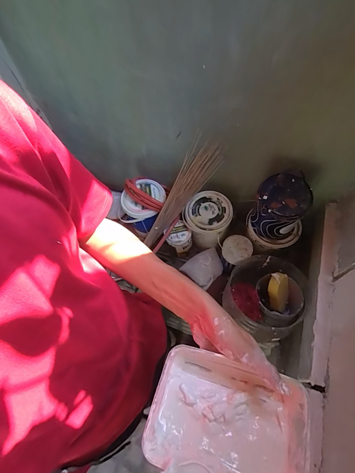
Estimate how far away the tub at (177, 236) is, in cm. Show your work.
Edges: (172, 229), (190, 248)
Actual size ~ 10.4 cm
Size in pixels = sqrt((190 - 172)**2 + (248 - 229)**2) = 26 px
Focal length ~ 240 px
Depth = focal length * actual size / size in pixels = 240 * 10.4 / 26 = 96.0 cm
